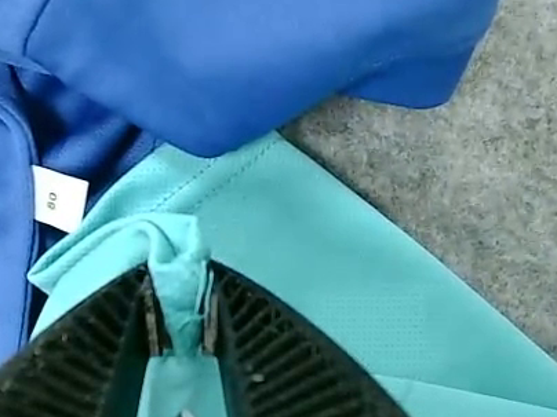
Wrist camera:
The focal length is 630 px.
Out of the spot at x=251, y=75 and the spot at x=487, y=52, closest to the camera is the spot at x=251, y=75.
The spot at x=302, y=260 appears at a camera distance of 16.5 centimetres.
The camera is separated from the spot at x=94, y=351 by 9.7 centimetres.
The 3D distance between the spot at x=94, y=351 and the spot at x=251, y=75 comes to 6.6 centimetres.
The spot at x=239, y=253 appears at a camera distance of 16.2 centimetres.
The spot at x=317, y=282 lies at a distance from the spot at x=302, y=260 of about 0.7 centimetres.
